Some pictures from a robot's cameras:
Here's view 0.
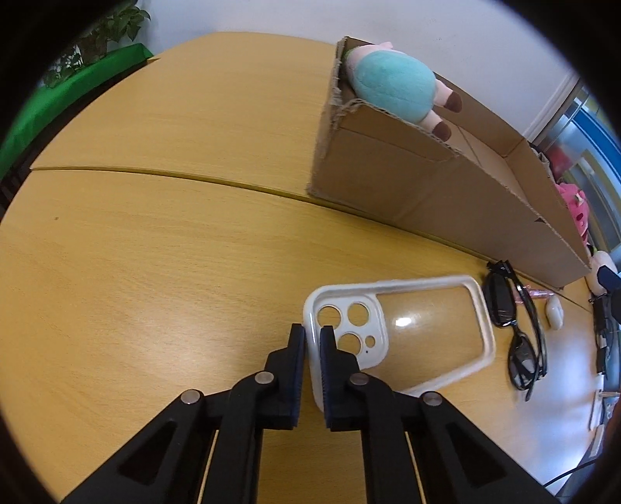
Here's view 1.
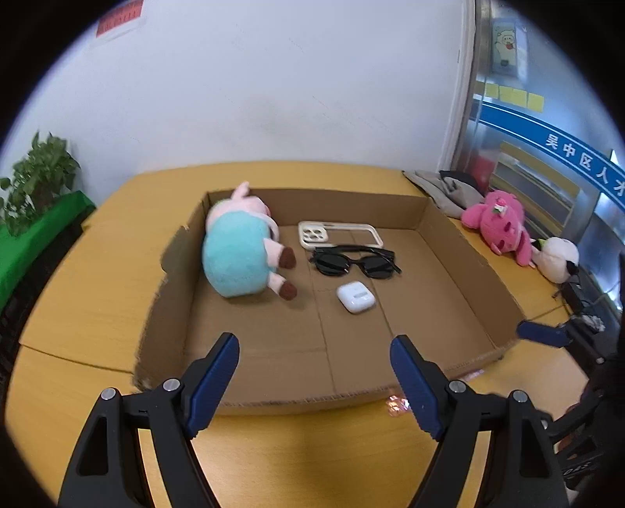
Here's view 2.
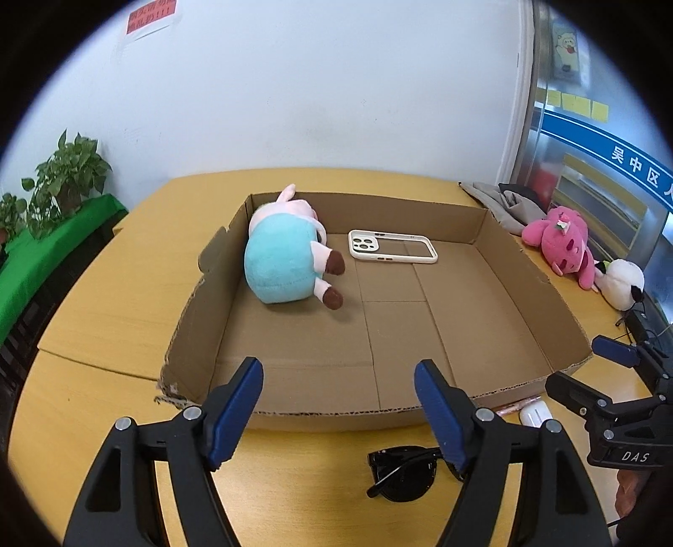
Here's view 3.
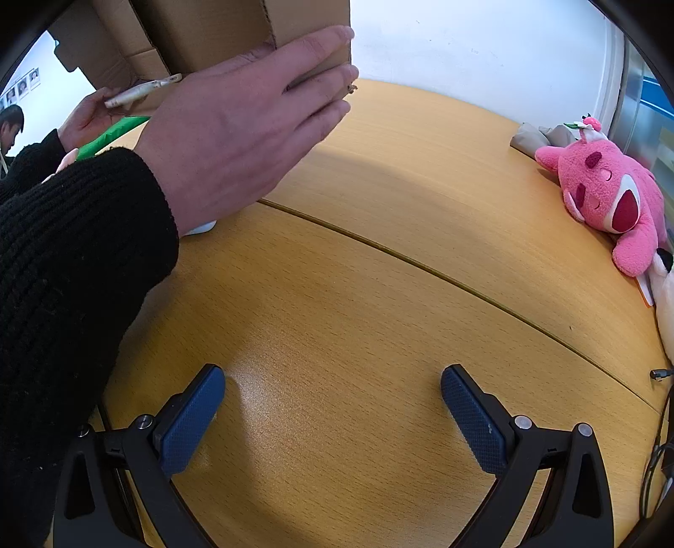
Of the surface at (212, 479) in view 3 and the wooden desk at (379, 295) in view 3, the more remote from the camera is the wooden desk at (379, 295) in view 3.
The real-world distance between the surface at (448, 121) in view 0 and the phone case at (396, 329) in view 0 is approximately 0.404 meters.
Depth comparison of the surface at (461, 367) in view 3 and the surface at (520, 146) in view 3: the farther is the surface at (520, 146) in view 3.
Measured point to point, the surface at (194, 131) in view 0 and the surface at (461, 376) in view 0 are 0.308 meters apart.
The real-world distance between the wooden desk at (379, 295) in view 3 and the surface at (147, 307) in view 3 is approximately 0.140 meters.
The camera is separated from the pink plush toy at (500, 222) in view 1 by 0.451 meters.
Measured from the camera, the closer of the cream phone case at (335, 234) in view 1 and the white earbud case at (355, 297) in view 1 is the white earbud case.
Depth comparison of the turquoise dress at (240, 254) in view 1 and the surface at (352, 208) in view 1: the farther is the surface at (352, 208) in view 1.
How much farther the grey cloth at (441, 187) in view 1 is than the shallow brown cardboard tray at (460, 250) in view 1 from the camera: 0.306 meters.
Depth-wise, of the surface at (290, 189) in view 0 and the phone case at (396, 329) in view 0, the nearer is the phone case at (396, 329) in view 0.
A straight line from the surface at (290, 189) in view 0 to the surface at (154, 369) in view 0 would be 0.149 meters long.
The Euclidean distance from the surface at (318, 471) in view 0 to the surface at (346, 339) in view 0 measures 0.081 meters.
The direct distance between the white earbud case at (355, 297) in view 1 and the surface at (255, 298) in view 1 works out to 0.132 meters.
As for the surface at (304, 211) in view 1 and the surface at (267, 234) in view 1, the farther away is the surface at (304, 211) in view 1.
